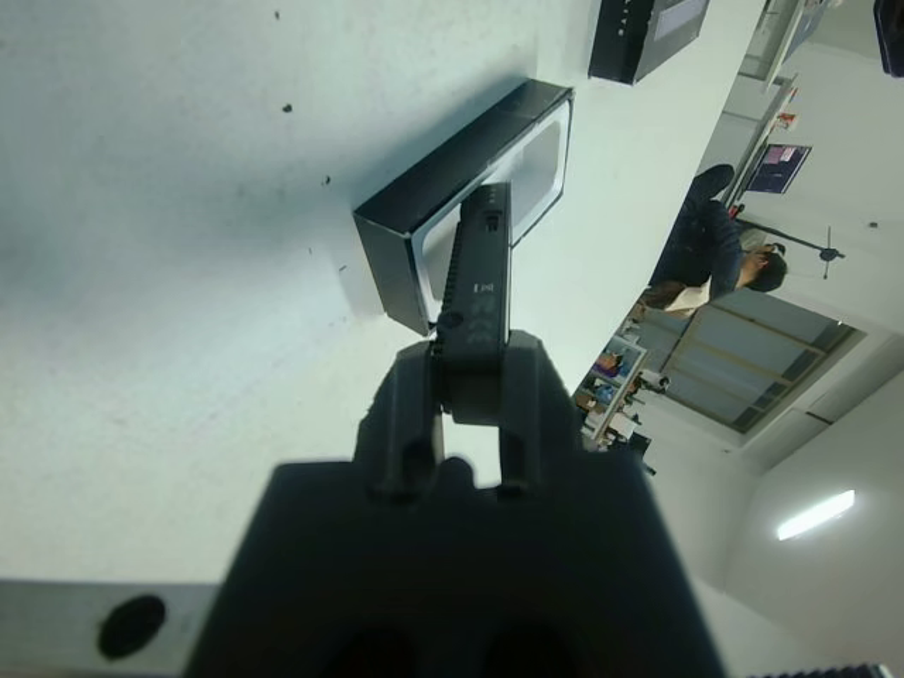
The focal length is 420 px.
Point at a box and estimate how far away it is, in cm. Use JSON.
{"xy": [516, 144], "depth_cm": 15.0}
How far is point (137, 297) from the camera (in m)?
0.09
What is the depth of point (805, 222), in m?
3.13
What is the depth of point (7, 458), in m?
0.08
